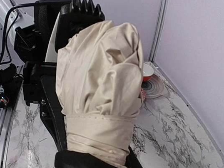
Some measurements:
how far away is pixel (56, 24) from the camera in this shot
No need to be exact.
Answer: 107 mm
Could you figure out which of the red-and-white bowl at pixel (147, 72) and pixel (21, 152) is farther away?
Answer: the red-and-white bowl at pixel (147, 72)
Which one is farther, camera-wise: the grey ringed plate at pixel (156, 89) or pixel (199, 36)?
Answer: the grey ringed plate at pixel (156, 89)
